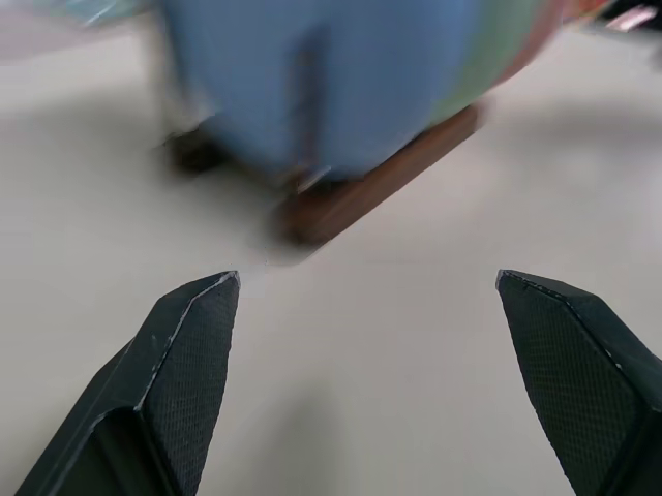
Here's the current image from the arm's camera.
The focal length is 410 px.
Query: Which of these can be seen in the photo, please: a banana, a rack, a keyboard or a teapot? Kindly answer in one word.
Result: Rack
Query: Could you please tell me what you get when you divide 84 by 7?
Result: Dividing 84 by 7 gives 12.
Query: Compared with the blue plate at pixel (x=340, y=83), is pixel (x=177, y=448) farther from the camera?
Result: No
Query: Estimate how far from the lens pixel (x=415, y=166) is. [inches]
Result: 10.2
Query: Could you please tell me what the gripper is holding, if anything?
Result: Nothing at the moment
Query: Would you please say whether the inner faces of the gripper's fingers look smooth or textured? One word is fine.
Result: Textured
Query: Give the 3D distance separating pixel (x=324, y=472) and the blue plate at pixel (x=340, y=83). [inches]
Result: 5.3
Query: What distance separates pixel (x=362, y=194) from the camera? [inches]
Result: 8.6
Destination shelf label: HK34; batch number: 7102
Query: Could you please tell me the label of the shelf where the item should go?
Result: Shelf HK34
